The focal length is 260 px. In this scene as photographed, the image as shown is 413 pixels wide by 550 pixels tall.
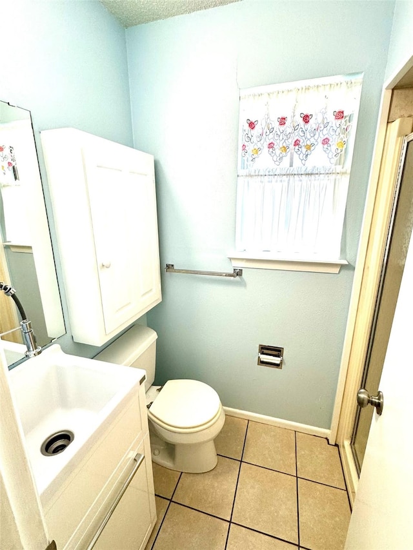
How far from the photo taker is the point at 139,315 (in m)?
1.51

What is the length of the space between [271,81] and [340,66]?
0.32 m

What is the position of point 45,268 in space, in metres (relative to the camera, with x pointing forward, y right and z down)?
(1.15, -0.72, -0.03)

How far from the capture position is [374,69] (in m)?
1.19

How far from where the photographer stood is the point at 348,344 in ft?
4.87

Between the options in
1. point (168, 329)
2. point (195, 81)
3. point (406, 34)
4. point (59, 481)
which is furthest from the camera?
point (168, 329)

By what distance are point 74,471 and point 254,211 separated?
137cm

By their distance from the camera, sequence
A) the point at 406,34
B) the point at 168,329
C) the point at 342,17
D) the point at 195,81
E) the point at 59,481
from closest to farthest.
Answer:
1. the point at 59,481
2. the point at 406,34
3. the point at 342,17
4. the point at 195,81
5. the point at 168,329

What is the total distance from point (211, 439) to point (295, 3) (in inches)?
86.9

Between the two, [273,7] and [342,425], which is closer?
[273,7]

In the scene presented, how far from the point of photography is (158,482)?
4.89 feet

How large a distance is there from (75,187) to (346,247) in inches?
53.9

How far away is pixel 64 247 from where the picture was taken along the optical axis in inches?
45.8

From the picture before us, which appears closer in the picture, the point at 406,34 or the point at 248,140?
the point at 406,34

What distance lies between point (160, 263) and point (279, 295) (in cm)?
81

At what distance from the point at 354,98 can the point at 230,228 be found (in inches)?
33.9

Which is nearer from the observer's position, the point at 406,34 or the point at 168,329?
the point at 406,34

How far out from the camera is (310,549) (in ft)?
3.89

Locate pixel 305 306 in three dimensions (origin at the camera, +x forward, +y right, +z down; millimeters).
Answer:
(1554, 595, 190)

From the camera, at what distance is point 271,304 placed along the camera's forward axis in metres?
1.61

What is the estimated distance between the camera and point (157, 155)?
1590 millimetres

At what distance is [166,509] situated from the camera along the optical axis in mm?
1354

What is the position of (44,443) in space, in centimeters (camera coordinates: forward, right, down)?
(98, -61, 64)
